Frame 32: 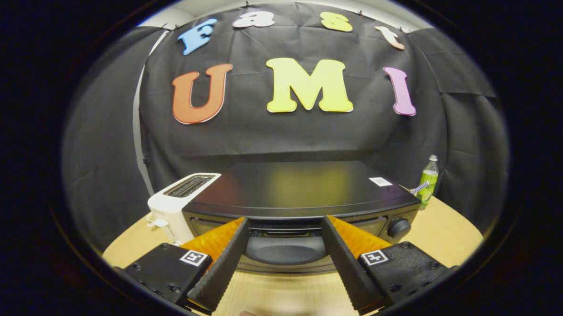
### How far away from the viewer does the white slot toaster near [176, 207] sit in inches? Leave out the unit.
8.2

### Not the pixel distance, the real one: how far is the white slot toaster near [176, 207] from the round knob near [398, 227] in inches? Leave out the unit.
13.5

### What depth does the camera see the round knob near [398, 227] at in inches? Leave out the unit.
5.3

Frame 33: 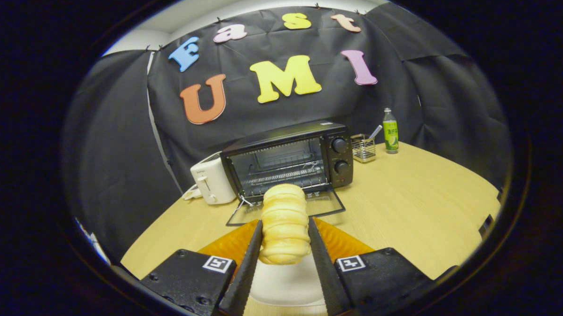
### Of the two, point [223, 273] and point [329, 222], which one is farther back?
point [329, 222]

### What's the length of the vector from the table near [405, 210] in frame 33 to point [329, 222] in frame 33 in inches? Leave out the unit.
6.9

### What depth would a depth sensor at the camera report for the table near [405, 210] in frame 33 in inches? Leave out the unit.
9.0

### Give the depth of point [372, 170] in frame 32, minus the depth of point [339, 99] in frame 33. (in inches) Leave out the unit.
-17.4

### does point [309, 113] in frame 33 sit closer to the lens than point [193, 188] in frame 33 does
No

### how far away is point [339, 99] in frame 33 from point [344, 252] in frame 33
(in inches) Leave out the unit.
32.1

